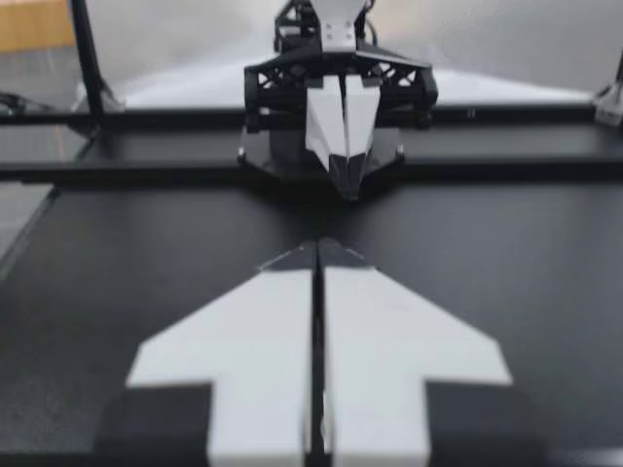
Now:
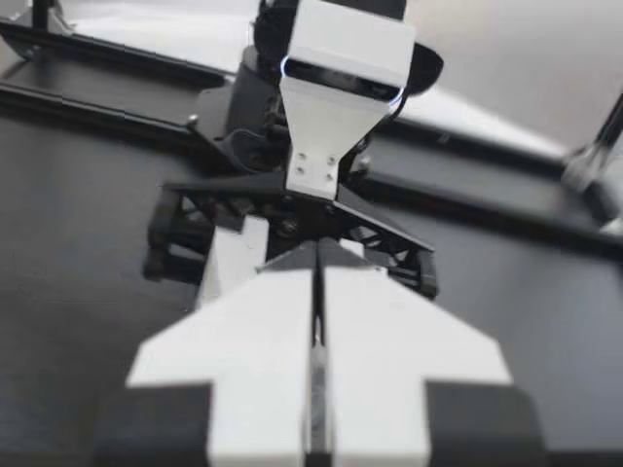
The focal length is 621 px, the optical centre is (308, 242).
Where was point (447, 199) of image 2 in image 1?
[486, 165]
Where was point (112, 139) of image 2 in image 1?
[178, 187]
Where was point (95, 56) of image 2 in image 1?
[148, 123]
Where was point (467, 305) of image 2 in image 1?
[524, 251]
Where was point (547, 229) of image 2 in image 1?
[589, 168]
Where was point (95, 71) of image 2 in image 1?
[151, 135]
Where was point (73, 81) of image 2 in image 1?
[135, 148]
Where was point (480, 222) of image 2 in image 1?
[522, 177]
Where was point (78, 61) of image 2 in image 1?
[135, 131]
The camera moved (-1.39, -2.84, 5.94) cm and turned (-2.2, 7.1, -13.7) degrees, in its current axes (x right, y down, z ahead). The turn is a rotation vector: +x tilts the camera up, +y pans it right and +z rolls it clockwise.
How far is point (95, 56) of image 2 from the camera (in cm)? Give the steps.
Same point in image 1: (148, 123)
Lens distortion: small
With the camera's turn undone = (148, 123) rotated by (2.2, -7.1, 13.7) degrees = (99, 48)
Parallax in y = 48 - 56 = -8 px, too small to triangulate
Estimated depth: about 73.7 cm
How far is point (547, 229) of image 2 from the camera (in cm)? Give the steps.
Same point in image 1: (589, 168)
Lens distortion: small
With the camera's turn undone = (589, 168) rotated by (2.2, -7.1, 13.7) degrees = (514, 205)
Parallax in x = 514 - 547 = -33 px
Pixels from centre = 514 - 308 = 206 px
Depth = (focal length * move right - pixels from centre * move ahead) / parallax = (621 * (-1.39) - 206 * 5.94) / (-33) = (-863.19 - 1223.64) / (-33) = -2086.83 / (-33) = 63.2 cm
